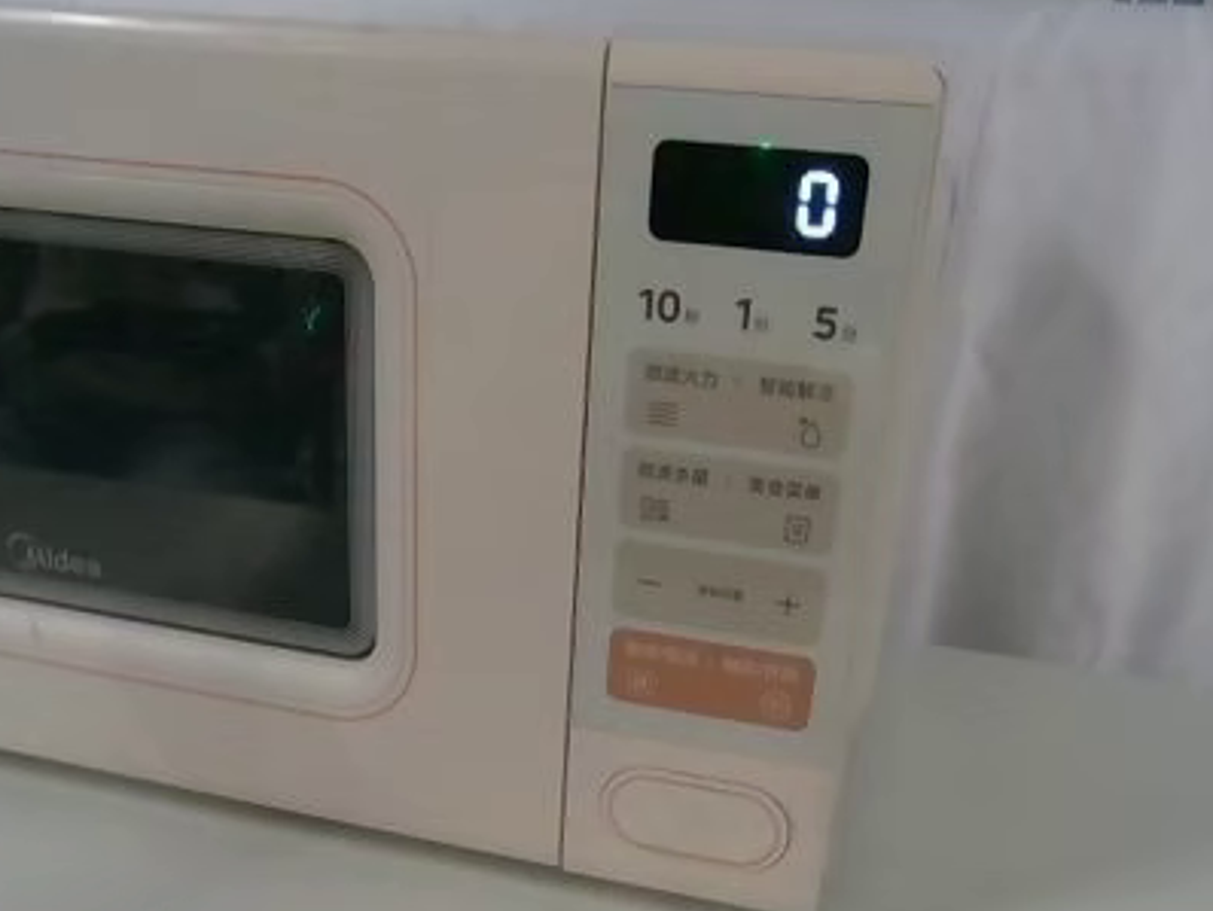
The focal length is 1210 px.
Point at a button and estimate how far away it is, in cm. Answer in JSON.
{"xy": [693, 818], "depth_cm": 35.9}
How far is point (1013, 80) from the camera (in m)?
0.582
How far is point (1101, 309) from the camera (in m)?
0.605
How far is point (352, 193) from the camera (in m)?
0.316
